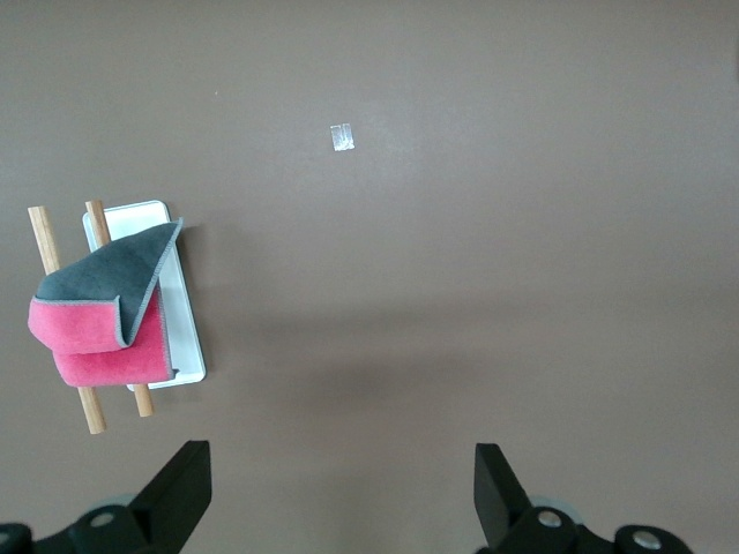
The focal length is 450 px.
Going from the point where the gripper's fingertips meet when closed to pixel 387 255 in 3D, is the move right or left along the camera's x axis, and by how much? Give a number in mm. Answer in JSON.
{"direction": "right", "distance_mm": 28}

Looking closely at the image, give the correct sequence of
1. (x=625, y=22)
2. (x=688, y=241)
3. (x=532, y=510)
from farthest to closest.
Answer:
1. (x=688, y=241)
2. (x=625, y=22)
3. (x=532, y=510)

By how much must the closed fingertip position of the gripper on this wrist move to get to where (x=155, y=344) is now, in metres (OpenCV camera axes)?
(-0.223, 0.005, 0.313)

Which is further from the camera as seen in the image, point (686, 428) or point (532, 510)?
point (686, 428)

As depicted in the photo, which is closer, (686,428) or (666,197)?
(666,197)

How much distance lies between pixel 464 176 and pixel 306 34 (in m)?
0.254

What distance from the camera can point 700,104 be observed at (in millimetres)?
535

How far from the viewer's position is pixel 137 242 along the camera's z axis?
0.481 meters

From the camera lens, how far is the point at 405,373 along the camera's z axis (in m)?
0.589

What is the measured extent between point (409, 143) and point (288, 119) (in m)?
0.151

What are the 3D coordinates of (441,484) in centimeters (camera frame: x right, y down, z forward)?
(9.4, 27.7, 61.1)

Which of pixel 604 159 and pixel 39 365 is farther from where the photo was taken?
pixel 39 365

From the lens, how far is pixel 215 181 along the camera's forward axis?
21.87 inches

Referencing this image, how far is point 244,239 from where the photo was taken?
0.566m

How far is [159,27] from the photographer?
529mm

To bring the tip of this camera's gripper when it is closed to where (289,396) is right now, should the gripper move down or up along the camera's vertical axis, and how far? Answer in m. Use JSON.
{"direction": "down", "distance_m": 0.090}

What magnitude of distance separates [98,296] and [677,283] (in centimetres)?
67.5

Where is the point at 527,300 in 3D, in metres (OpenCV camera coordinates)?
(0.197, 0.024, 0.572)

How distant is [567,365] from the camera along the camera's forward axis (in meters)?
0.584

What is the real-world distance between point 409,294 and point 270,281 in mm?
178

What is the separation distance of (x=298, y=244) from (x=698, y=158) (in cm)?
50.4

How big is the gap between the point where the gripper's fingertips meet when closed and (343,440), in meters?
0.465

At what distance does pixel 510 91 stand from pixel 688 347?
1.320ft

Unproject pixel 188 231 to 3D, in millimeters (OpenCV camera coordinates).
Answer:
(-233, -64, 565)

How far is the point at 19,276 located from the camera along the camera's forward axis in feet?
1.888

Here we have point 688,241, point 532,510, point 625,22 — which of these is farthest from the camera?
point 688,241

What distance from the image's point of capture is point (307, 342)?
1.916 feet
